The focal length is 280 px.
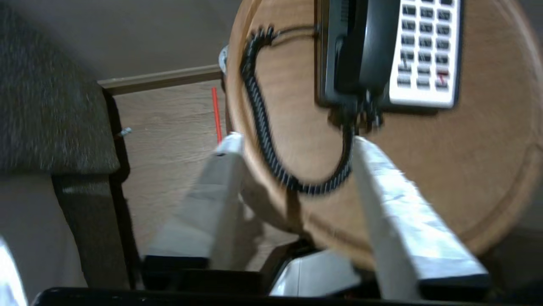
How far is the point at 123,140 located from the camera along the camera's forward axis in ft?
2.666

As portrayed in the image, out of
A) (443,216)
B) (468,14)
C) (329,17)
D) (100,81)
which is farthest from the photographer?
(100,81)

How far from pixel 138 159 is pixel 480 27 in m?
0.834

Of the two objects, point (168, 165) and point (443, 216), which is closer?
point (443, 216)

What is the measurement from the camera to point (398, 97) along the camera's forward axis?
0.294 m

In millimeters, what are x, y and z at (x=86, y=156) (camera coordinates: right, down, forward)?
(-363, -1, 535)

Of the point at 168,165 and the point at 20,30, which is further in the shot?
the point at 168,165

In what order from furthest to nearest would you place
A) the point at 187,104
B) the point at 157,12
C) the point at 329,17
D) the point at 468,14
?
1. the point at 187,104
2. the point at 157,12
3. the point at 468,14
4. the point at 329,17

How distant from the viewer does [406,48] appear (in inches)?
11.63

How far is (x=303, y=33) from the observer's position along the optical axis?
31.2 centimetres

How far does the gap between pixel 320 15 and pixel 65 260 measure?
1.680 feet

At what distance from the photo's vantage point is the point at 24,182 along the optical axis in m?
0.390

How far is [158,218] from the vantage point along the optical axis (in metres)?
0.802

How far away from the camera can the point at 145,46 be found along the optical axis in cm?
64.4

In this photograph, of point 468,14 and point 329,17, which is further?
point 468,14

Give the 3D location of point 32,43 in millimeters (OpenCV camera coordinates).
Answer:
(-373, -176, 426)

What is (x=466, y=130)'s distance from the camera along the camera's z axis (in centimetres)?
34.8

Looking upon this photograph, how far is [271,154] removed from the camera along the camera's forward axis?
282mm

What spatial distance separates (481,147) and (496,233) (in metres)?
0.107

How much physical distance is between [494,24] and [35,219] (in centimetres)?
69.7

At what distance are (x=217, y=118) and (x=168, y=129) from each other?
0.505 feet

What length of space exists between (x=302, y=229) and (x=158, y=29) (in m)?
0.549

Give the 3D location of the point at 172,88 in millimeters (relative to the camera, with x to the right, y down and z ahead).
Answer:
(-314, -218, 869)
